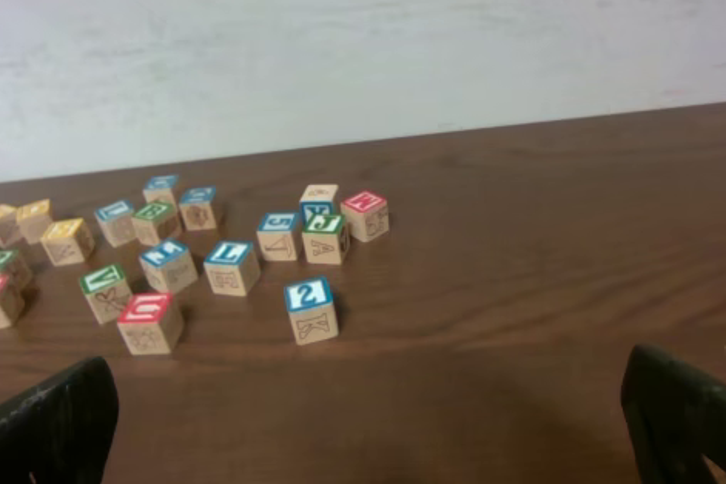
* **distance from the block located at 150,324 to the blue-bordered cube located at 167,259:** 2.8 inches
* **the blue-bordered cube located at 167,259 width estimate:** 1.4 inches
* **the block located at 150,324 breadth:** 1.6 inches
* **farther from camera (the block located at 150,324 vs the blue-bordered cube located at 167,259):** The blue-bordered cube
